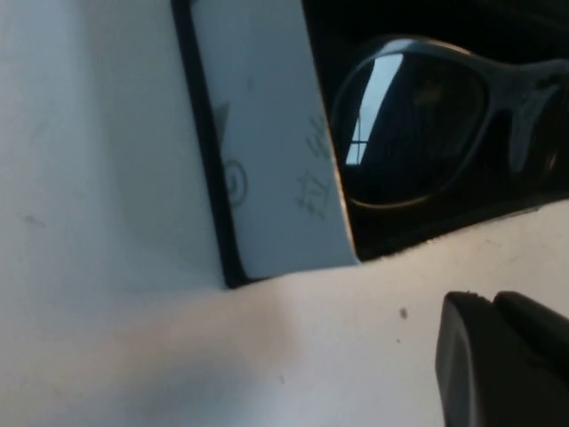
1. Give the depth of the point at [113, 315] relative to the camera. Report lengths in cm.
The point at [113, 315] sits about 10 cm away.
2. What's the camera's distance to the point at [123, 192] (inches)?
4 in or so.
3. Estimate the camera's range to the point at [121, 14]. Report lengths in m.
The depth is 0.11 m.
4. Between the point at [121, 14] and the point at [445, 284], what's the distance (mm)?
It's about 114 mm.
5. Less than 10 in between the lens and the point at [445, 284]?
Yes
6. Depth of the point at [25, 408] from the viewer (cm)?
Approximately 8 cm.
